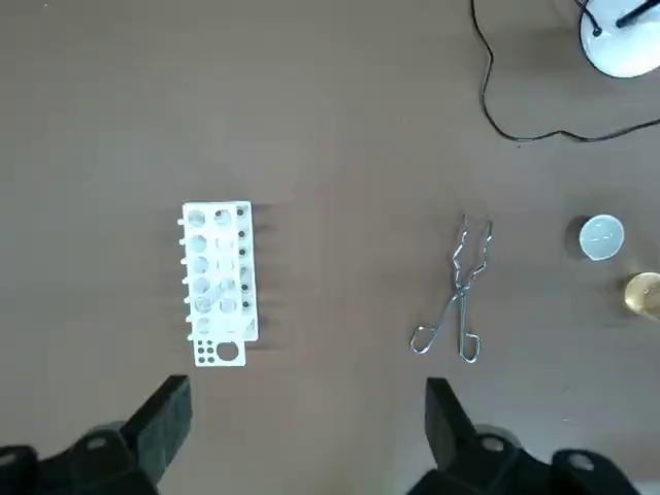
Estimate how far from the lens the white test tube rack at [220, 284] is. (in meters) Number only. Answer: 0.534
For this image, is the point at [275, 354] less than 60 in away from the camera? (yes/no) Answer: Yes.
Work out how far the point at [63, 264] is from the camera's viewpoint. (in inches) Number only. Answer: 24.7
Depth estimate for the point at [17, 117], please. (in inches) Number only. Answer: 23.2
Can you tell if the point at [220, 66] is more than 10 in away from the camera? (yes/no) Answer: Yes.
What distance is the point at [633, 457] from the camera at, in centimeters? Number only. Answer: 67.1
